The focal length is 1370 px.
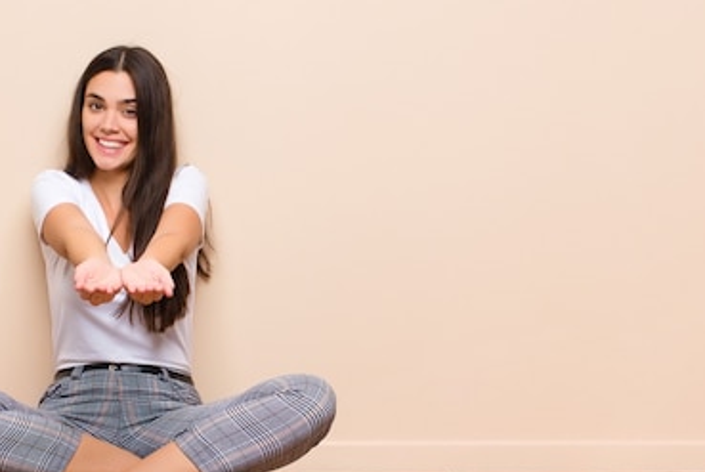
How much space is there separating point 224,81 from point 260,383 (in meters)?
0.68

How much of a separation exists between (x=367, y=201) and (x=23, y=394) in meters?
0.88

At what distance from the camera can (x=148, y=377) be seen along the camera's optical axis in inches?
112

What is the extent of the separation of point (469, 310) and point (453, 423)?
0.86 ft

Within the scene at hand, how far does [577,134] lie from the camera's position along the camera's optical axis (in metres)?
3.14

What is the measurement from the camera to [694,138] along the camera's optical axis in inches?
125

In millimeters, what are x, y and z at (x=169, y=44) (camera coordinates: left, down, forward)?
(404, -421, 3013)

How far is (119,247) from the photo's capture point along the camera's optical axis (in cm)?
291

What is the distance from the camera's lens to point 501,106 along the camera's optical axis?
10.2 feet

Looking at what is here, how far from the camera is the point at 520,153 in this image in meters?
3.13

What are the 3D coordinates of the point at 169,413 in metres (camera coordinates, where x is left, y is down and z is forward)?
(0.38, 0.37, 2.80)

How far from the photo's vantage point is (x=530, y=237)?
3141mm

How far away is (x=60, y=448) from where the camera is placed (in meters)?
2.61

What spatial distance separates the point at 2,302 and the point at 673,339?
154cm

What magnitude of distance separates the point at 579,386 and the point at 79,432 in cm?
117

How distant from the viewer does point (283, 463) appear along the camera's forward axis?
2.70 metres

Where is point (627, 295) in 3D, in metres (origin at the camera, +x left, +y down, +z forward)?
(-0.63, 0.14, 3.18)

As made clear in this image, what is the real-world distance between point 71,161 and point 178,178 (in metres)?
0.24
